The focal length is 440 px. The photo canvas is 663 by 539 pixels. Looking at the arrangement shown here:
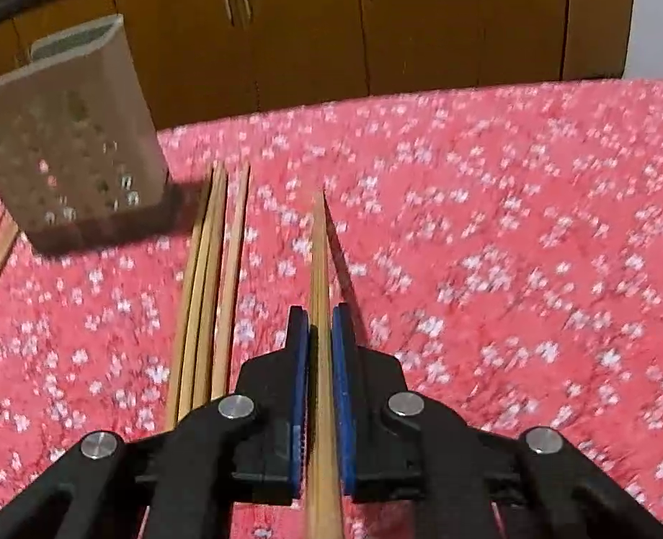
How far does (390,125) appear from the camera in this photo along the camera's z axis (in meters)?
0.364

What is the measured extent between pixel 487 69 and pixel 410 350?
1.505m

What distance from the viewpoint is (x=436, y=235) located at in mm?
269

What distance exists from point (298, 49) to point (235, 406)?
1392 mm

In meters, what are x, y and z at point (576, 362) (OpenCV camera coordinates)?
(0.122, 0.050, 0.196)

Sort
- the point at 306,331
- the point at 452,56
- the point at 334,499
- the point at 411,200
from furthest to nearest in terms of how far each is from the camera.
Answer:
the point at 452,56 > the point at 411,200 > the point at 306,331 > the point at 334,499

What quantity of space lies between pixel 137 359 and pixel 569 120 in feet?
1.280

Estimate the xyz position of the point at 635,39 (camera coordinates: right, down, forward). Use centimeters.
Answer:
(126.6, -88.2, 132.0)

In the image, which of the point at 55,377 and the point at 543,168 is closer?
the point at 55,377

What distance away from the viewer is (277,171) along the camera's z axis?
33.2cm

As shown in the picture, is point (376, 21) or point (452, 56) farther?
point (452, 56)

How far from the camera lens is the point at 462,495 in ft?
0.202

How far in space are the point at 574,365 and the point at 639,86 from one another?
0.391 m

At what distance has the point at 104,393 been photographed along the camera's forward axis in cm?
21.2

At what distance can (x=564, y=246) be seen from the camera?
0.817ft

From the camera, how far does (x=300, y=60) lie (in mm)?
1306

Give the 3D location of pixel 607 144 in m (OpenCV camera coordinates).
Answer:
(0.239, -0.099, 0.318)

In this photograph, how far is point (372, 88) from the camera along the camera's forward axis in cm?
142.0

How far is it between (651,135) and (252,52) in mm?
1219

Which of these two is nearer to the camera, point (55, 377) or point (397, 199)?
point (55, 377)

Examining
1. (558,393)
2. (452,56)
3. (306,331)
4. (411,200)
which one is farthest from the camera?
(452,56)

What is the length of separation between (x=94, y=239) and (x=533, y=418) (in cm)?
30.1

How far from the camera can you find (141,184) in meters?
0.272
